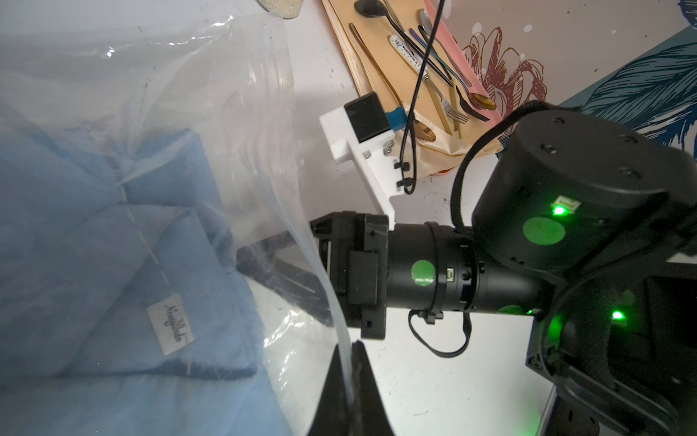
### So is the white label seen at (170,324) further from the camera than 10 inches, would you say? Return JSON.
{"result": false}

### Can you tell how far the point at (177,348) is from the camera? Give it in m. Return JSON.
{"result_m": 0.15}

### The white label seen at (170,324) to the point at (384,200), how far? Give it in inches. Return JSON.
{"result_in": 6}

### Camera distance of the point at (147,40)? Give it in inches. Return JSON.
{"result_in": 9}

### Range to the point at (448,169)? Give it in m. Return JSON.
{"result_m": 0.37}

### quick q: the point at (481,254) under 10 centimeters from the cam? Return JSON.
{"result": false}

